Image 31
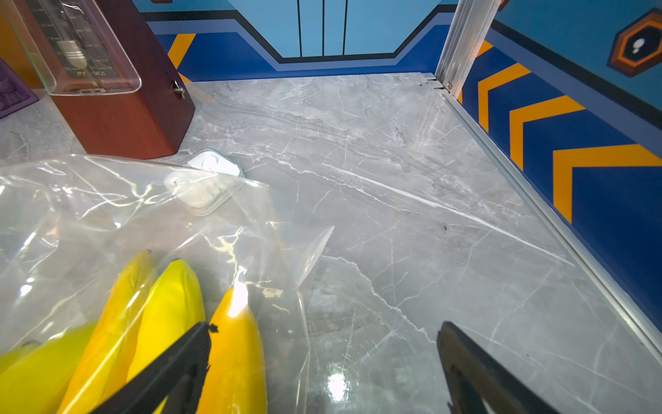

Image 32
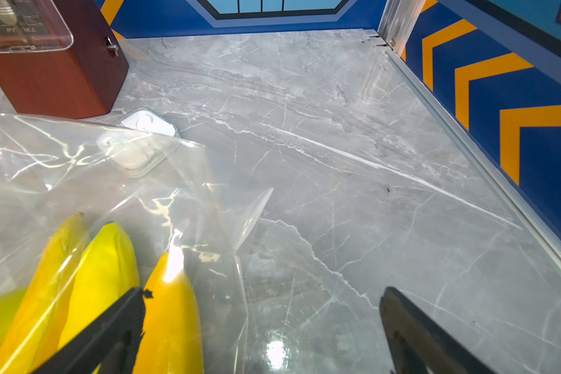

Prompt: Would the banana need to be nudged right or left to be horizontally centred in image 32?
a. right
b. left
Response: a.

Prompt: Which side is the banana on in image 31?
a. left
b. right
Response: a.

